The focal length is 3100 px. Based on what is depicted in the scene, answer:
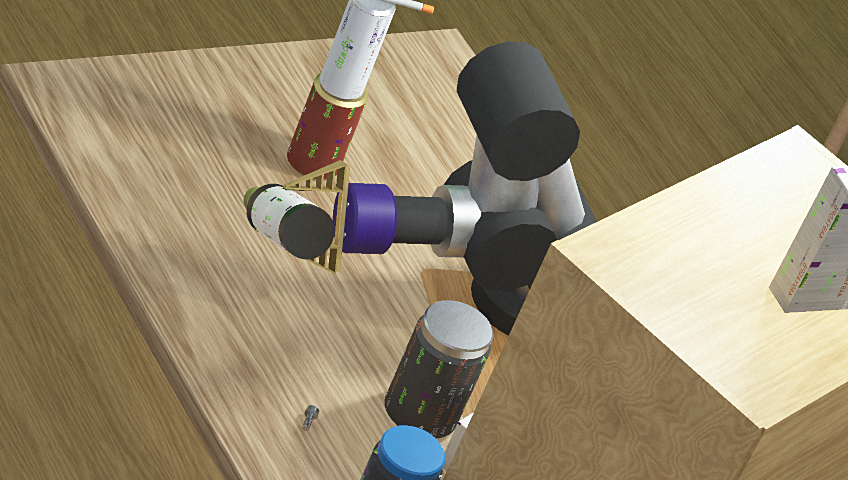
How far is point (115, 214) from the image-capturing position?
350.7cm

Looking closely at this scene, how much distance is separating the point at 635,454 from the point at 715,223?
0.257 meters

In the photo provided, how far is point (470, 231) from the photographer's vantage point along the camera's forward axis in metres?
3.421

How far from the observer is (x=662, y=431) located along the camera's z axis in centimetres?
294.2

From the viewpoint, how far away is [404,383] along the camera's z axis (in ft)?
11.015

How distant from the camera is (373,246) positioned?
11.139ft

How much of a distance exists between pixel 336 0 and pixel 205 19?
11.17 inches

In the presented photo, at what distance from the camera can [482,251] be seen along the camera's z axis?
3413mm

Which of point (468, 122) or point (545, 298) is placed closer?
point (545, 298)

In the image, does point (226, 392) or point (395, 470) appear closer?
point (395, 470)

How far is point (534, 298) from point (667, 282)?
0.130 m

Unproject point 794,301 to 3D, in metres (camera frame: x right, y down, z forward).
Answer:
(0.358, 0.059, 2.990)

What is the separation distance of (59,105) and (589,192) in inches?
76.22

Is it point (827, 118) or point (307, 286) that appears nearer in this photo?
point (307, 286)

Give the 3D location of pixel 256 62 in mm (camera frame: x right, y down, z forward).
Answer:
(-205, -218, 3800)

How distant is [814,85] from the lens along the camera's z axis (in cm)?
588.8

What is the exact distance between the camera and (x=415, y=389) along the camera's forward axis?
3.347 m
